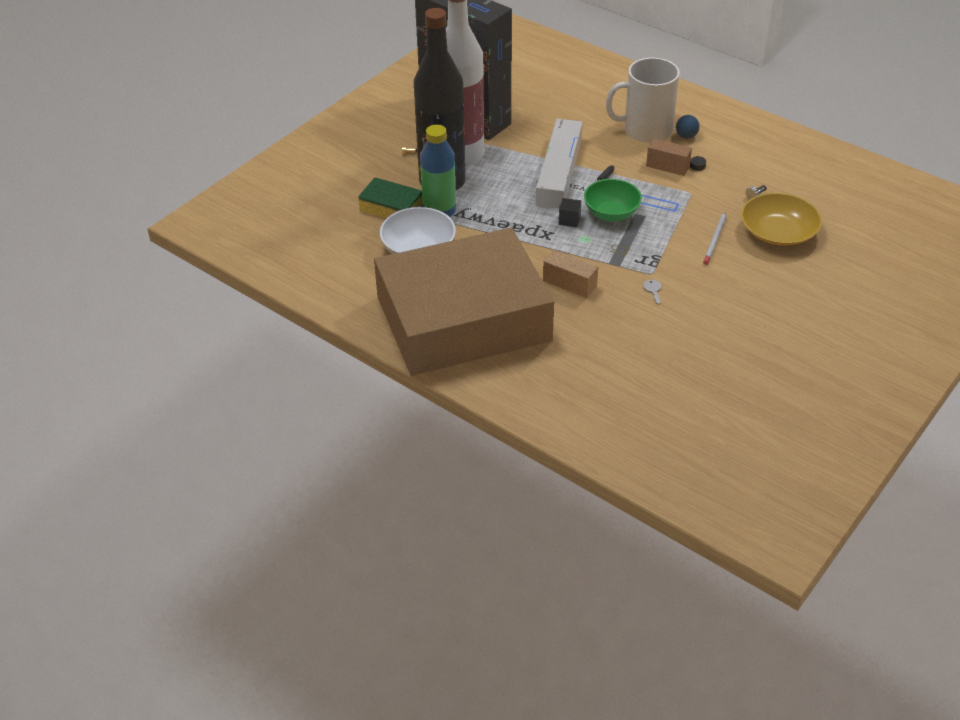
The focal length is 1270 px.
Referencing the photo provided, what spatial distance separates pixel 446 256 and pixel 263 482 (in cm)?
115.1

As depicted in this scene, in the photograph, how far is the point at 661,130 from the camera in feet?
6.962

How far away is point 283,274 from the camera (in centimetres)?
190.9

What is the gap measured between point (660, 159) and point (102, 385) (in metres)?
1.572

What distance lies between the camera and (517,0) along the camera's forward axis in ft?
13.970

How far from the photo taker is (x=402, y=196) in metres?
1.990

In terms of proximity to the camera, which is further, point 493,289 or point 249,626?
point 249,626

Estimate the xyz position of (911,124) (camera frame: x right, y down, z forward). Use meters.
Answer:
(1.267, -0.691, 3.727)

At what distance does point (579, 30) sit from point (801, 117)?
805mm

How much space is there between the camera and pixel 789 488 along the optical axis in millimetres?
1608

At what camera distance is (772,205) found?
6.535ft

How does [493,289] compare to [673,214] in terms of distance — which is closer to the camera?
[493,289]

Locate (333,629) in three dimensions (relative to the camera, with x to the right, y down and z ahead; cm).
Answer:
(-29.2, 53.7, 253.1)

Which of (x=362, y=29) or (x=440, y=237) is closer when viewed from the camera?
(x=440, y=237)

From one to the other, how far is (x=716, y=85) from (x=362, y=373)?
1.579m

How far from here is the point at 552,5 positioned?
4.232 meters

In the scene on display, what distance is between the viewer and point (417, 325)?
171.6 cm

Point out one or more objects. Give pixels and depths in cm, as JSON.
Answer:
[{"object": "sponge", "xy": [388, 198], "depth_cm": 198.7}, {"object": "key", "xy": [653, 288], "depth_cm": 187.2}]
